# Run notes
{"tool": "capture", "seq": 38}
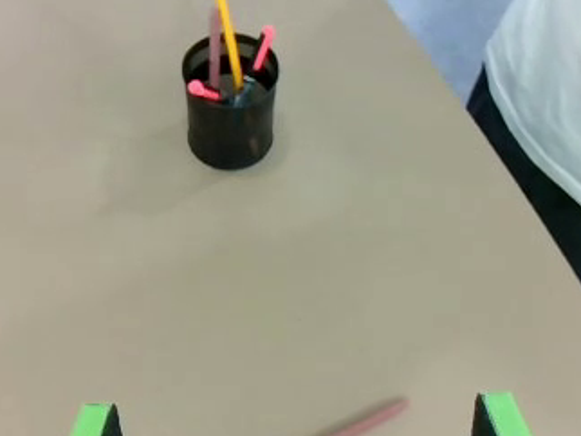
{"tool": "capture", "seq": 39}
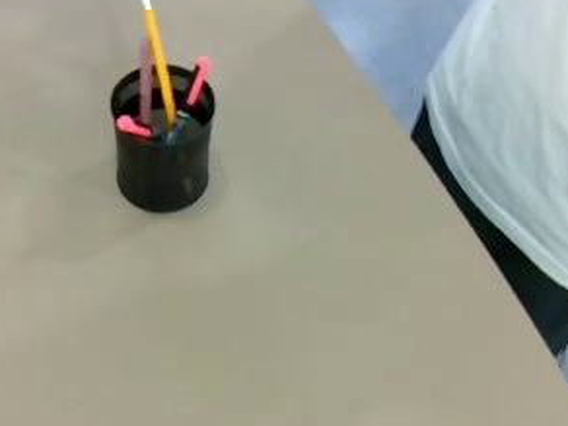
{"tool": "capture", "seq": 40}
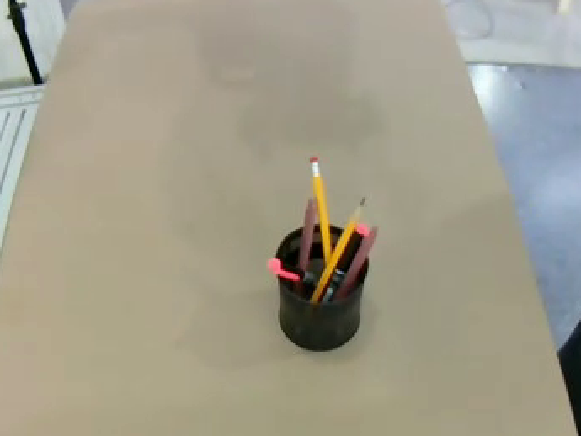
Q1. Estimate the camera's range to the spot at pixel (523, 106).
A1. Approx. 216.5 cm.

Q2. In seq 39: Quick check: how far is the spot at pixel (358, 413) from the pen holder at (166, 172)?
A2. Approx. 24.4 cm.

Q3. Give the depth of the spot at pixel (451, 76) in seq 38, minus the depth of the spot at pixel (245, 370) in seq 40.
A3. 134.5 cm.

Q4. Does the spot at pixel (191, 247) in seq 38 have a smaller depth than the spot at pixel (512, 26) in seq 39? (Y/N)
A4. Y.

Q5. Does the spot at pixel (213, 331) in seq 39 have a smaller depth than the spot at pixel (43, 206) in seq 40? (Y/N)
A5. Y.

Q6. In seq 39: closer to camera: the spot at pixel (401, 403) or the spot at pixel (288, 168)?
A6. The spot at pixel (401, 403).

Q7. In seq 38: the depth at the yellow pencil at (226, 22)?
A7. Approx. 53.5 cm.

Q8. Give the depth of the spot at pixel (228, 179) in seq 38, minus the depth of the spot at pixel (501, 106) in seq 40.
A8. -155.8 cm.

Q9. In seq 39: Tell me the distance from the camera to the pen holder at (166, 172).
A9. Approx. 56.0 cm.

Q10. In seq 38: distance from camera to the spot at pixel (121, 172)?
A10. Approx. 59.7 cm.

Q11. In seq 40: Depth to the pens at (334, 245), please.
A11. Approx. 56.0 cm.

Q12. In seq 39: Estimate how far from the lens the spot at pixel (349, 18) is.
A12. Approx. 216.7 cm.

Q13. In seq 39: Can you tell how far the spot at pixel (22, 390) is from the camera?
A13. Approx. 50.1 cm.

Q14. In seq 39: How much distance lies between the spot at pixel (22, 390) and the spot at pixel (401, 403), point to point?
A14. Approx. 29.7 cm.

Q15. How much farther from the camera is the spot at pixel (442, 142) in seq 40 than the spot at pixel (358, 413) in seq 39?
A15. 21.8 cm.

